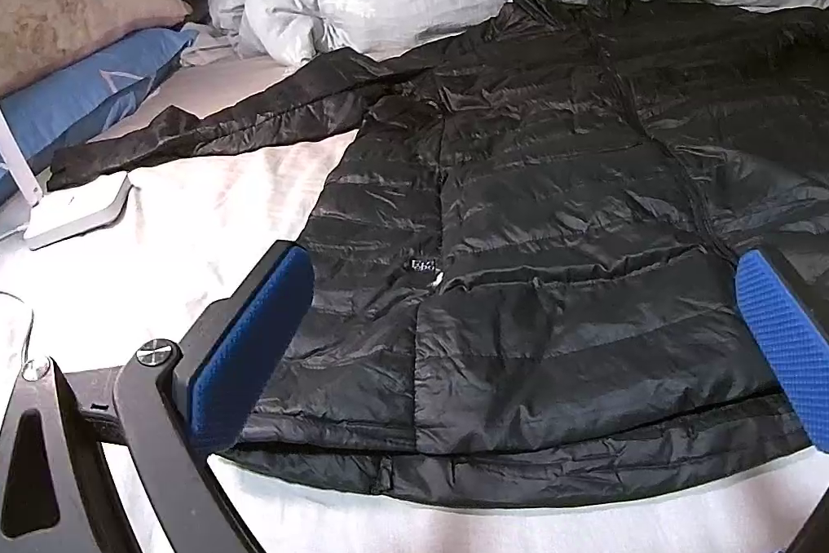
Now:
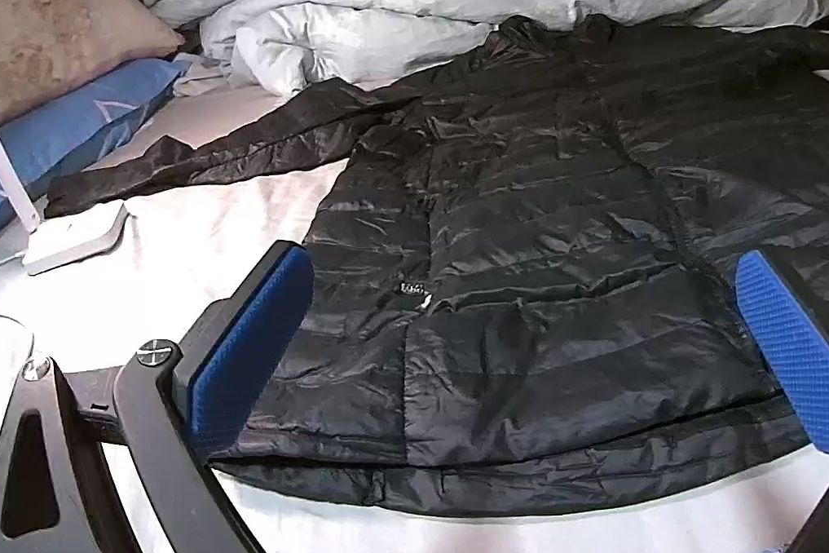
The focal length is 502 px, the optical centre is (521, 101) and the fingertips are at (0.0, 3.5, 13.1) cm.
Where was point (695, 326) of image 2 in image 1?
[717, 312]
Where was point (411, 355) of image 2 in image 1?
[422, 336]
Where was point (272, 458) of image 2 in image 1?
[276, 444]
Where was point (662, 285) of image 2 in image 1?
[682, 268]
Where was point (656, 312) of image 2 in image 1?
[677, 296]
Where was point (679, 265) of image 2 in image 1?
[700, 247]
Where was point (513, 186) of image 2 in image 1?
[528, 160]
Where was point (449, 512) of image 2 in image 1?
[459, 502]
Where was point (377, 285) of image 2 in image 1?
[387, 261]
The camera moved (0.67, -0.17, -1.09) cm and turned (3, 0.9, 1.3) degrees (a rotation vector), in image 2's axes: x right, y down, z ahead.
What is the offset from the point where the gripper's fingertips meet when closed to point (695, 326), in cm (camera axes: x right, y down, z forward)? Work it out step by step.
In image 1: (717, 312)
Lens distortion: too large to triangulate
Depth ≈ 21.1 cm
Right of the camera ≈ 8.3 cm
Down from the camera ≈ 10.7 cm
Offset = (right, down, depth) - fingertips = (8.3, 10.7, 21.1) - (0.0, 3.5, 13.1) = (8.3, 7.2, 8.0) cm
Between the fingers? no
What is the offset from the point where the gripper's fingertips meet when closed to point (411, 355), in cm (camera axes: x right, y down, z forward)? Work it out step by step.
In image 1: (422, 336)
Lens distortion: too large to triangulate
Depth ≈ 21.9 cm
Right of the camera ≈ -5.4 cm
Down from the camera ≈ 12.5 cm
Offset = (right, down, depth) - fingertips = (-5.4, 12.5, 21.9) - (0.0, 3.5, 13.1) = (-5.4, 9.0, 8.8) cm
Between the fingers? no
